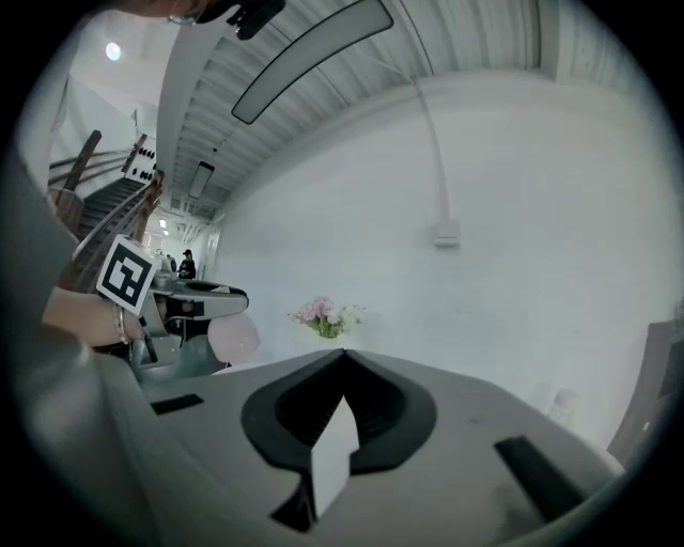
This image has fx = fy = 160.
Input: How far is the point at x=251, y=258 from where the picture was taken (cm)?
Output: About 135.4 centimeters.
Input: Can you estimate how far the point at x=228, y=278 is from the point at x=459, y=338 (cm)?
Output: About 214.7 centimeters.
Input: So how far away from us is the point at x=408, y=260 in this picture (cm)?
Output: About 60.0 centimeters.
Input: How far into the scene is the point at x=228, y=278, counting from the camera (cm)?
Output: About 166.9 centimeters.
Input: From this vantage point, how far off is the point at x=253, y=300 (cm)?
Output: About 121.6 centimeters.
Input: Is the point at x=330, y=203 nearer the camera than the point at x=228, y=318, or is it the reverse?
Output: The point at x=228, y=318.
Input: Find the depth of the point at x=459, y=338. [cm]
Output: About 45.4 centimeters.
